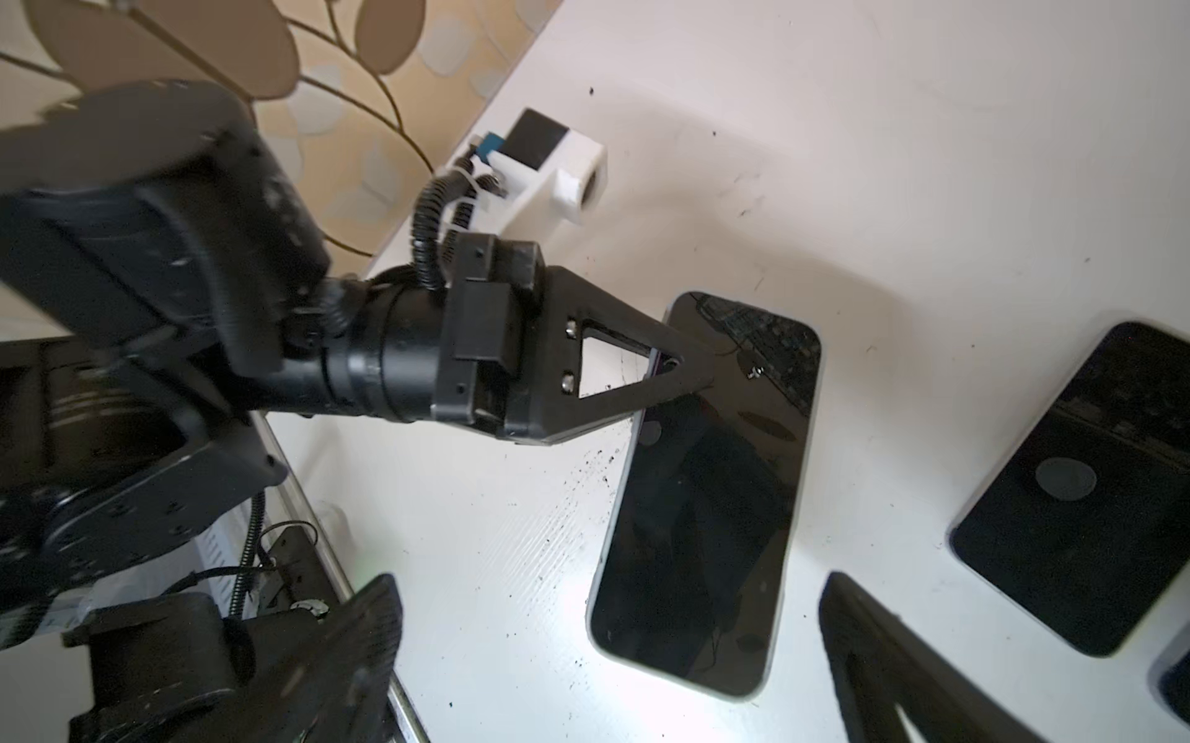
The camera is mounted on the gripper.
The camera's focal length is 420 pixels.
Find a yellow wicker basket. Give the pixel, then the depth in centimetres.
not in the image
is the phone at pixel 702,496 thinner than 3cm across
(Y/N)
N
